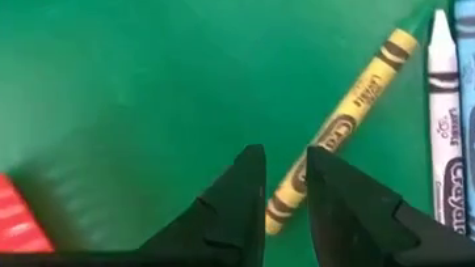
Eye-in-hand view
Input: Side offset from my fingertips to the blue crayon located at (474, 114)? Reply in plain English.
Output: 58 mm to the right to line up with the blue crayon located at (474, 114).
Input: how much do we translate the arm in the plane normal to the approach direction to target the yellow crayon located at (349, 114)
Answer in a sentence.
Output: That's 22 mm to the right and 3 mm up.
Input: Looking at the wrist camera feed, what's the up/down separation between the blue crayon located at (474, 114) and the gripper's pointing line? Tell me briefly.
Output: 5 mm up.
